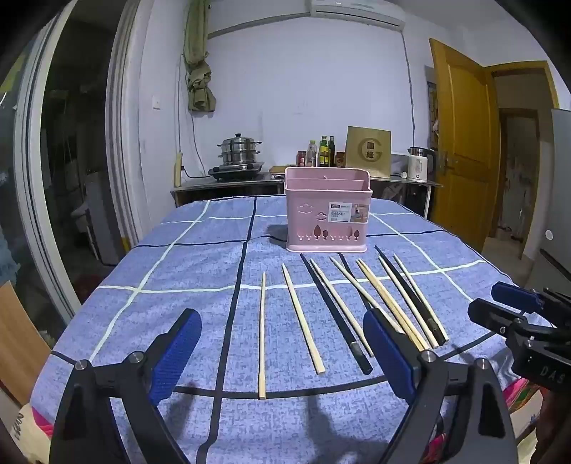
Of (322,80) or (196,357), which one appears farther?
(322,80)

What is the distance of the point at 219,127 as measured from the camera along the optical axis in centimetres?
154.1

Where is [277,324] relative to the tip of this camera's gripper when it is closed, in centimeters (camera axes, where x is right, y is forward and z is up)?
(-0.6, 10.0, -4.7)

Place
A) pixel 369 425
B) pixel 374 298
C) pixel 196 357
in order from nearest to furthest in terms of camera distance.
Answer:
pixel 369 425 → pixel 196 357 → pixel 374 298

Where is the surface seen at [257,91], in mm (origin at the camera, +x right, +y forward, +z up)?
(-199, 1406, 1258)

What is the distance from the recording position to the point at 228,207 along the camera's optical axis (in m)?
0.636

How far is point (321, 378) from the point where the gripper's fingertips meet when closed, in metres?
0.092

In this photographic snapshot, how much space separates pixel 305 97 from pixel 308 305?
67.62 inches

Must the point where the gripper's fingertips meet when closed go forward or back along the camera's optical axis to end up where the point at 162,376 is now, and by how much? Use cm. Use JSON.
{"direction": "back", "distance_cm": 6.8}

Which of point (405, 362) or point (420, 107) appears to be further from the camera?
point (420, 107)

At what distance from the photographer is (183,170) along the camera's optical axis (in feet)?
4.400

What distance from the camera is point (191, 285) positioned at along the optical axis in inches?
11.57

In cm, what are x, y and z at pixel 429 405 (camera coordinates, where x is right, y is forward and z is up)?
(4.3, 4.1, -4.6)

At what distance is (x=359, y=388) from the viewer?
152mm

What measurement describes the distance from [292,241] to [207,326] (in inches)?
8.47

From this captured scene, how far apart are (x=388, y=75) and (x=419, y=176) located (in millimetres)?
980

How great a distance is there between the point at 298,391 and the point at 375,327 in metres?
0.110

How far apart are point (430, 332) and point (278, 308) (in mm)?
182

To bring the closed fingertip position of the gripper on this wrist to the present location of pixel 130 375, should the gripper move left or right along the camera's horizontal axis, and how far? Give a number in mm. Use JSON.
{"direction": "left", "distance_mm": 52}

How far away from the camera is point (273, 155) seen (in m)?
1.635

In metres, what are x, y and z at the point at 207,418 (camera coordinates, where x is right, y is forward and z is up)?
(-0.060, 0.128, -0.133)

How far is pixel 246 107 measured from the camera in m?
1.468

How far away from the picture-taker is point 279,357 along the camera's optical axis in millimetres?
189

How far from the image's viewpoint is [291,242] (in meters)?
0.387

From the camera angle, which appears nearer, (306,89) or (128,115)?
(128,115)

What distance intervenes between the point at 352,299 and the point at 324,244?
0.458ft

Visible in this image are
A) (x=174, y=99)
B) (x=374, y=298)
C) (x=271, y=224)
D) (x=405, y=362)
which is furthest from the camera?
(x=174, y=99)
